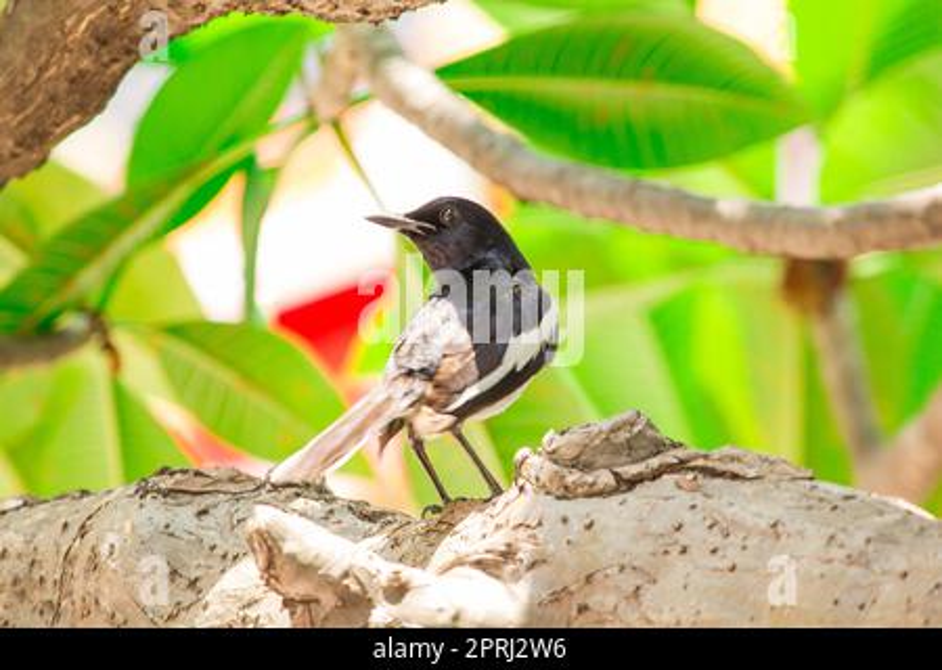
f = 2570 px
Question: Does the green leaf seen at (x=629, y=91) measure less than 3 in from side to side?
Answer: No

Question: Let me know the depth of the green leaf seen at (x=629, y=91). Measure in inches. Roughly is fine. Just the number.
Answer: 63

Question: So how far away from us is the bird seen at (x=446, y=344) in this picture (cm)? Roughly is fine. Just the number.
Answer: 120

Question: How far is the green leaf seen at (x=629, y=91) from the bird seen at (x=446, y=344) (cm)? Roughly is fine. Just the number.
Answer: 45

